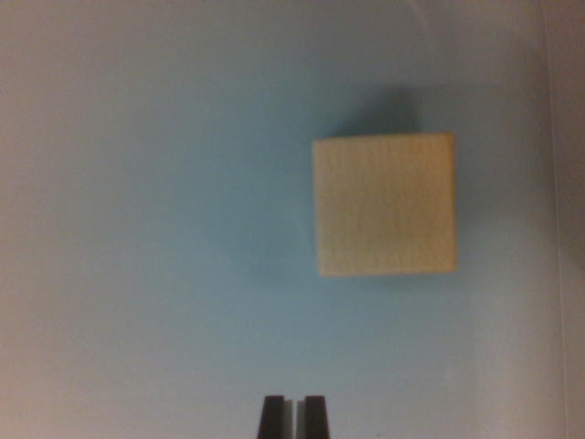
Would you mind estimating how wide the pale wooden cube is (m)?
0.044
